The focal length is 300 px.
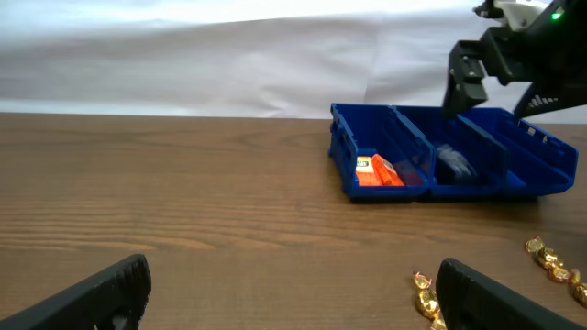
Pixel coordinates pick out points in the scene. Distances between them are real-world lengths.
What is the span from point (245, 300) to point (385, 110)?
0.361 metres

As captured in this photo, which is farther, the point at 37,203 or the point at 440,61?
the point at 440,61

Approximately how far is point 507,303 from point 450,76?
32.0cm

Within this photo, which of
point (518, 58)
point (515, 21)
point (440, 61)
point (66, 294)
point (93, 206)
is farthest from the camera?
point (440, 61)

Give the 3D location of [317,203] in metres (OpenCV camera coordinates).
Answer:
(0.041, 0.051, 0.395)

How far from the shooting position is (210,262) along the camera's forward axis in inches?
12.03

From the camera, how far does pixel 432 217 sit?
381 millimetres

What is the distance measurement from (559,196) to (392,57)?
34.7cm

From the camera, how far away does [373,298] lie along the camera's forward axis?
0.918ft

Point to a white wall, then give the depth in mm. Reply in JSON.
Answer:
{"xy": [184, 55], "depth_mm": 559}

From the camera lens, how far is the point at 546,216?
0.393 m

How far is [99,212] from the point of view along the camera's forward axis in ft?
1.186

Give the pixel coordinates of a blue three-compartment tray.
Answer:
[514, 170]

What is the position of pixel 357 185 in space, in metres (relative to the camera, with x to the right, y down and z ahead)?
(0.088, 0.025, 0.374)

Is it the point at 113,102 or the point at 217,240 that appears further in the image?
the point at 113,102

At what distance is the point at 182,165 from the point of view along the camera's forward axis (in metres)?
0.459

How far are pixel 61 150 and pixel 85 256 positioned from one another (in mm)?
265

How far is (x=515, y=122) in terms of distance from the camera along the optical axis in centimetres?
46.1

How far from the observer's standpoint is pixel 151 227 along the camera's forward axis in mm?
344
